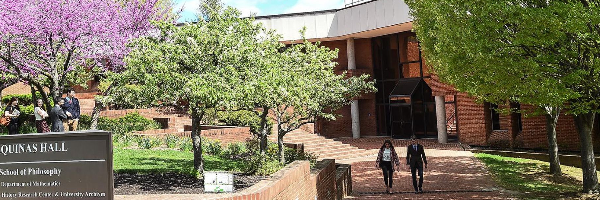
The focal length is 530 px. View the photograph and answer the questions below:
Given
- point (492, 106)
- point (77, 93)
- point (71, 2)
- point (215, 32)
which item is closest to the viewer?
point (215, 32)

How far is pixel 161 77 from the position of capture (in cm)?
846

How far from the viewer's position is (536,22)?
30.4 ft

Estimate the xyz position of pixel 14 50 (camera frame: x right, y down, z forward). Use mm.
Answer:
(-7230, -1253, 13099)

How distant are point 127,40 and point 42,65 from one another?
2.43m

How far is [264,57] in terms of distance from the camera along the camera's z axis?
11060 millimetres

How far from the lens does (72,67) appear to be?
15.8 metres

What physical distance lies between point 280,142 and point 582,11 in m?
7.65

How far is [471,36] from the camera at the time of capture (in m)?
10.2

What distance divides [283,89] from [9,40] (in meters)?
7.35

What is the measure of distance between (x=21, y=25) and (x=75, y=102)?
2303mm

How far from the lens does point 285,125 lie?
956 inches

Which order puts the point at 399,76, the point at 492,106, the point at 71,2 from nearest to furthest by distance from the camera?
the point at 71,2 → the point at 492,106 → the point at 399,76

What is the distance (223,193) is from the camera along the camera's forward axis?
23.6 feet

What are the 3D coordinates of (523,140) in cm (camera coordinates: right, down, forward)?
(999, 184, 2379)

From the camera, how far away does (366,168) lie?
1890 centimetres

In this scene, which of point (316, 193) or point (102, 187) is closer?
point (102, 187)

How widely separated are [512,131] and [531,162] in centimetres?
509

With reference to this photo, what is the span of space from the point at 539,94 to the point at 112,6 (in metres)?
11.4

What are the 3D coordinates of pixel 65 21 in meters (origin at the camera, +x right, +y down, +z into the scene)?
(-5.93, -2.00, 13.15)

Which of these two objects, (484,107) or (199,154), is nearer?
(199,154)

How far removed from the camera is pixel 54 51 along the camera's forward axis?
1336 centimetres

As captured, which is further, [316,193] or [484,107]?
[484,107]
